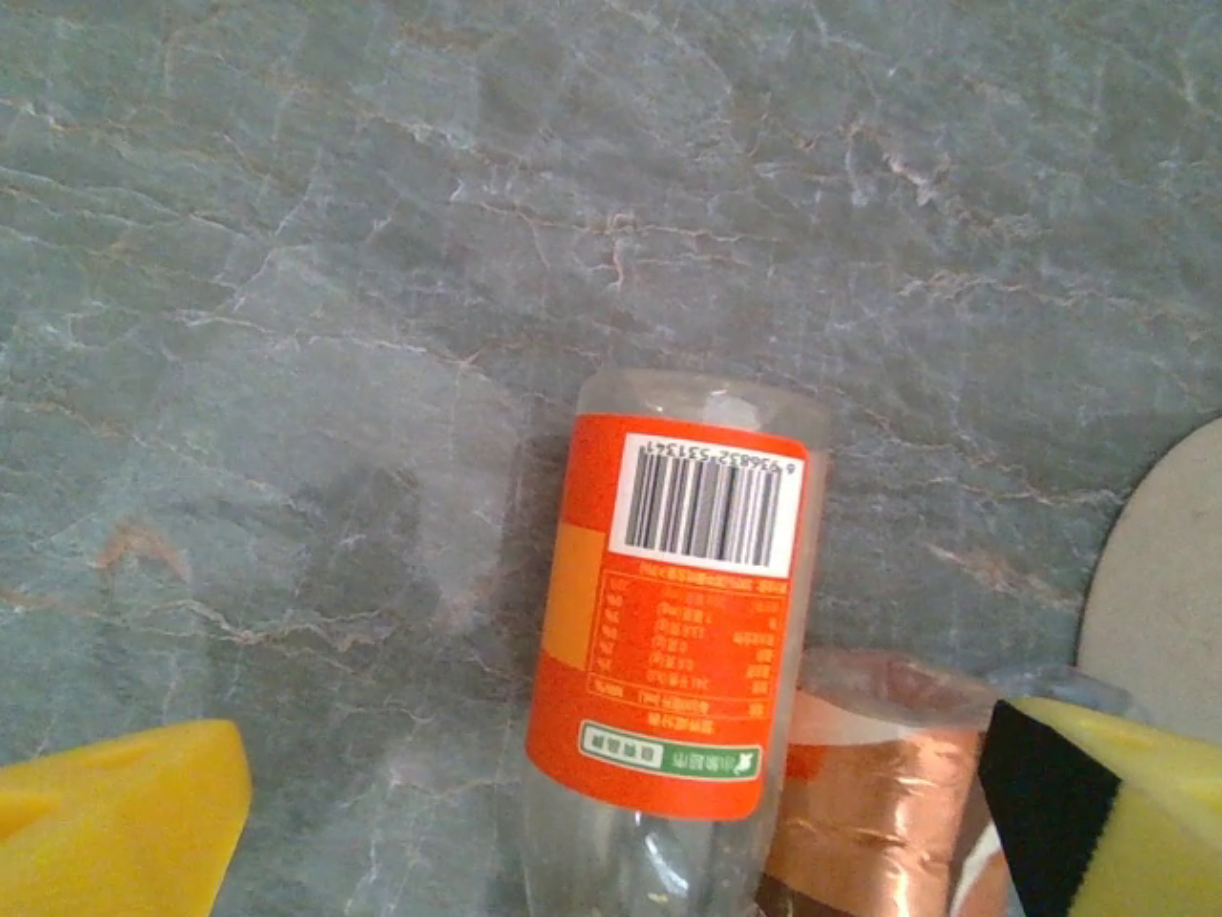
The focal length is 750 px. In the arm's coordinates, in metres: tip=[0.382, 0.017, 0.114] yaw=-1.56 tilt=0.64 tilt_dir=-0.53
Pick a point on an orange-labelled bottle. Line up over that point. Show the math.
Orange-labelled bottle: at (673, 612)
Where the gripper would land: (472, 632)
Error right in the picture ≈ 0.028 m
Error up in the picture ≈ 0.010 m
Picture right, in the arm's axes = (cos(yaw), sin(yaw)) = (cos(-1.56), sin(-1.56)) = (0.011, -1.000)
Picture up, in the arm's axes = (-sin(yaw), cos(yaw)) = (1.000, 0.011)
Move = error right · picture right + error up · picture up = 0.028 · (0.011, -1.000) + 0.010 · (1.000, 0.011) = (0.010, -0.028) m
Target = tip + move = (0.382, 0.017) + (0.010, -0.028) = (0.392, -0.011) m
Length of the move = √(0.010² + (-0.028)²) = 0.030 m
Lined up before moving (within 0.02 m)? 0.030 ≥ 0.02, so no
